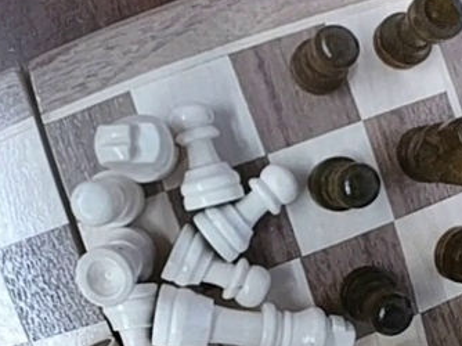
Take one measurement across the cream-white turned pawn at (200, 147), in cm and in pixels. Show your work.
Actual span ≈ 2.7 cm
Endpoints: (190, 105), (215, 205)
Span in pixels = √((215 - 190)² + (205 - 105)²) = 103 px
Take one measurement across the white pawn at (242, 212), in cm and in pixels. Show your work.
Actual span ≈ 2.7 cm
Endpoints: (209, 242), (289, 171)
Span in pixels = √((289 - 209)² + (242 - 171)²) = 107 px
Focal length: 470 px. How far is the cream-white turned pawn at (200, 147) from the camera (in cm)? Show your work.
Depth = focal length · actual span / span in pixels = 470 · 2.7 / 103 = 12.3 cm
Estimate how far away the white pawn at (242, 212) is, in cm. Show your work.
Depth = focal length · actual span / span in pixels = 470 · 2.7 / 107 = 11.9 cm
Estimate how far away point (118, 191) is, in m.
0.11
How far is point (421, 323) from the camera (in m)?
0.13
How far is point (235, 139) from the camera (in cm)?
13.1
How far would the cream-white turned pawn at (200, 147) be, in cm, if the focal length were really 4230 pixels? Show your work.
Depth = focal length · actual span / span in pixels = 4230 · 2.7 / 103 = 110.9 cm
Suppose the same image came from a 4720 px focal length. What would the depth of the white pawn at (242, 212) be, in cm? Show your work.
Depth = focal length · actual span / span in pixels = 4720 · 2.7 / 107 = 119.1 cm
